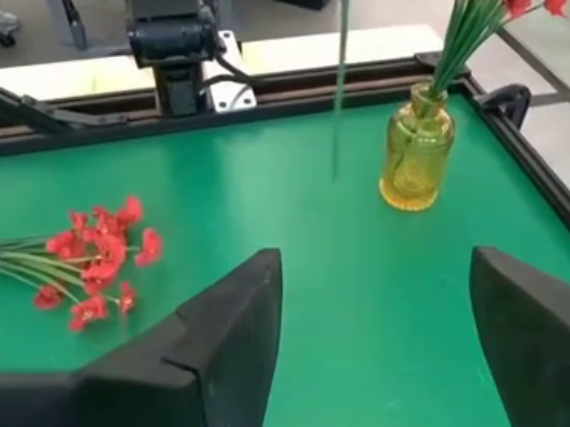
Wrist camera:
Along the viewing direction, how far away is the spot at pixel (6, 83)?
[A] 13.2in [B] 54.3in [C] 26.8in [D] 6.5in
[C]
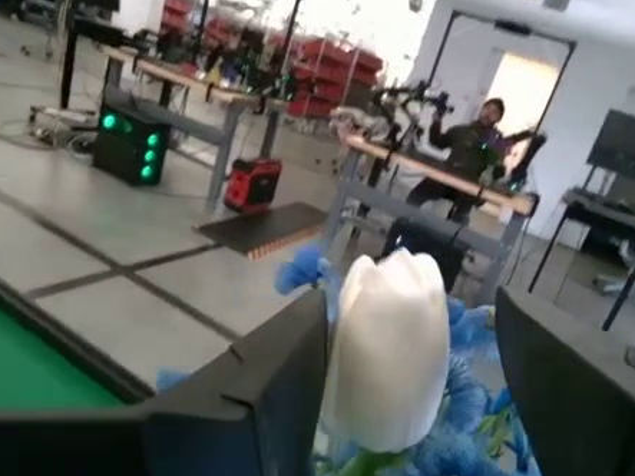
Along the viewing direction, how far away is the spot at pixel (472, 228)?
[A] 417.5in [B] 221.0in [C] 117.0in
[C]
